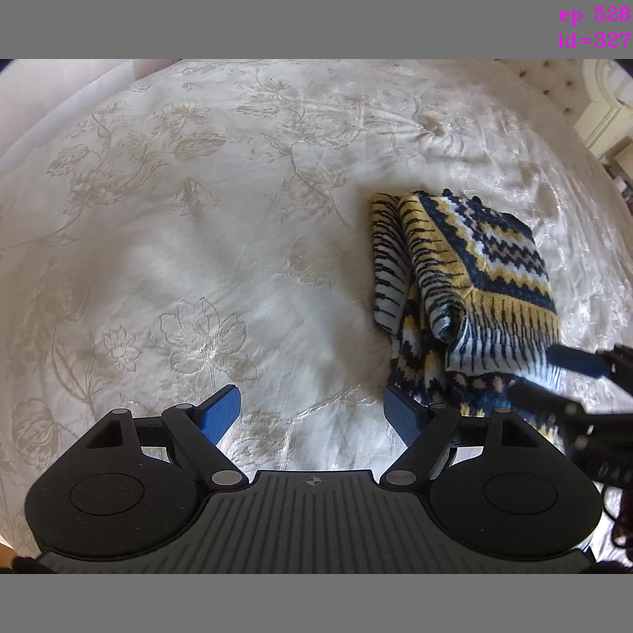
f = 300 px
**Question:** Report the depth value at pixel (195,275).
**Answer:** The z-distance from the camera to pixel (195,275) is 214 millimetres.

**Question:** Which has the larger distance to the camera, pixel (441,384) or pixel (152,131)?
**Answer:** Checking pixel (441,384) against pixel (152,131), the farther from the camera turns out to be pixel (152,131).

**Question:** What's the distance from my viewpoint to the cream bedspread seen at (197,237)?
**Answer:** The depth of the cream bedspread seen at (197,237) is 223 millimetres.

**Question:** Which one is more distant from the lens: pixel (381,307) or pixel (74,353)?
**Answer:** As for pixel (381,307) and pixel (74,353), the farther away is pixel (381,307).

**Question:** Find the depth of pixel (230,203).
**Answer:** In camera coordinates, pixel (230,203) has a depth of 240 millimetres.

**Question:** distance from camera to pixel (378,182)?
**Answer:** The camera is separated from pixel (378,182) by 303 millimetres.

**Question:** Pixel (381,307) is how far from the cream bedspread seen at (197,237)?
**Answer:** The actual distance between the cream bedspread seen at (197,237) and pixel (381,307) is close to 164 millimetres.

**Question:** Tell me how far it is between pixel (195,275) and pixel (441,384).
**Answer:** A straight line from pixel (195,275) to pixel (441,384) would be 208 millimetres long.

